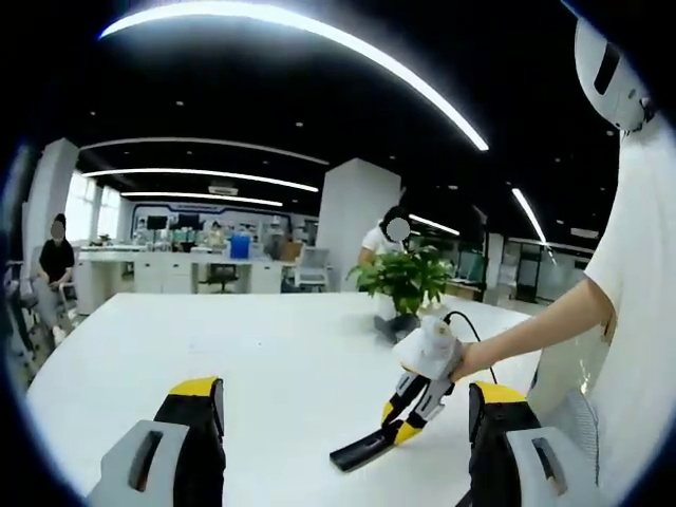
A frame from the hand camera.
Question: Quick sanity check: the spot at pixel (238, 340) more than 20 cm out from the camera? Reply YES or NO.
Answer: YES

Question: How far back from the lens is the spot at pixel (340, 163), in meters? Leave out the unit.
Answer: 3.373

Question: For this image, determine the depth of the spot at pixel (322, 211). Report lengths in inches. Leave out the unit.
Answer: 146.4

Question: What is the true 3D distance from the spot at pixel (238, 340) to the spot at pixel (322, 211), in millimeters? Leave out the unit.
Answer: 3393

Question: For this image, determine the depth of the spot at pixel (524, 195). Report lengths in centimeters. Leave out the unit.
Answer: 266.3

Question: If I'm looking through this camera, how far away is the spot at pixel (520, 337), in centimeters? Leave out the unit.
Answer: 22.1

